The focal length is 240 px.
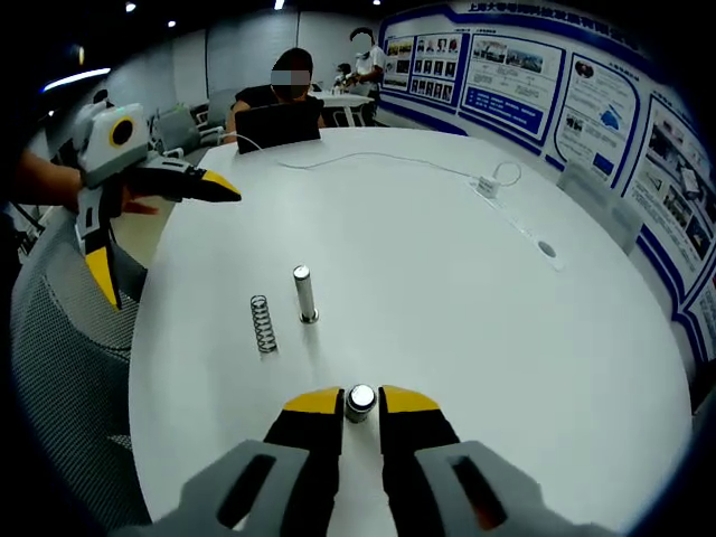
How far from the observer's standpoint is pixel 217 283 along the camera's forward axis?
0.217 m

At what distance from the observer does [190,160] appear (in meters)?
1.464

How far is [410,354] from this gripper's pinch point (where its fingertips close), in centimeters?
7.0

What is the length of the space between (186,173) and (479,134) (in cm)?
281.1

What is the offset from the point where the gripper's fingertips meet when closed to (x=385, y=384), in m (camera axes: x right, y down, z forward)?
(0.014, 0.021, 0.041)

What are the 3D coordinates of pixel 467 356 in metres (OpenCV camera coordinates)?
(0.093, 0.070, 0.186)

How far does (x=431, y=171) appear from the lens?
0.457 m

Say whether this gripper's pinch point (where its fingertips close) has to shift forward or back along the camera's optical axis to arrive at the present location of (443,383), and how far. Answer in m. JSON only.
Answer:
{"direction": "forward", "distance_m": 0.044}

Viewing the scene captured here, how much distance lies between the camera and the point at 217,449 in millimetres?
114

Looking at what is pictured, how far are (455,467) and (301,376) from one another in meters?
0.143

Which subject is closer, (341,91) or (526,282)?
(526,282)

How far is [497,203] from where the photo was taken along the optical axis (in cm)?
39.8

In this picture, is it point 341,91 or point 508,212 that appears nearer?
point 508,212

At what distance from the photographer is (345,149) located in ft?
1.680

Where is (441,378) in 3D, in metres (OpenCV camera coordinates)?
(0.064, 0.083, 0.172)

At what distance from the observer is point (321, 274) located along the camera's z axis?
23.7cm

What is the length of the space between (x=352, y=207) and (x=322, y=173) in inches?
5.22

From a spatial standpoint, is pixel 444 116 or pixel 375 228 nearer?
pixel 375 228

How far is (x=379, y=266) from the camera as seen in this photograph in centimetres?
25.1

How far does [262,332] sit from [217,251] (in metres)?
0.138

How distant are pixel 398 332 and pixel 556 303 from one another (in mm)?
231

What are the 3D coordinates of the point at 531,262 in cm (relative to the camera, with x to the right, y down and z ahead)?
(25.3, -2.2, 28.5)

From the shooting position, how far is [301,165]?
0.431 metres

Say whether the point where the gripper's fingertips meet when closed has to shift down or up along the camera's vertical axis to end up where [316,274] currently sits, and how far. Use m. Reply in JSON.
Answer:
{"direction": "up", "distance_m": 0.064}

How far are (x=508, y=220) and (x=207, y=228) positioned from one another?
0.491 metres

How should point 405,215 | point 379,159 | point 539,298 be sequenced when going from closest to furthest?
point 539,298
point 405,215
point 379,159

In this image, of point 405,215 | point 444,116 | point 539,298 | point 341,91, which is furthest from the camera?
point 444,116
